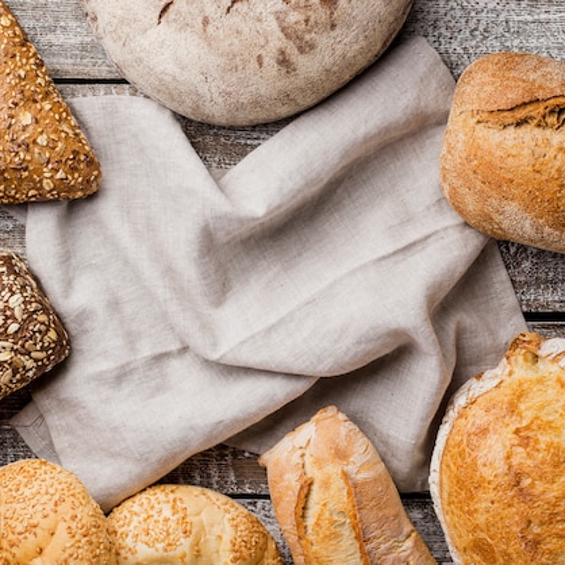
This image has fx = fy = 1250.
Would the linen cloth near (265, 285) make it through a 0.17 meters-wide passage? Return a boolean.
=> false
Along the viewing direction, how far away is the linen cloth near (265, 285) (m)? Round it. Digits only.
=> 0.96
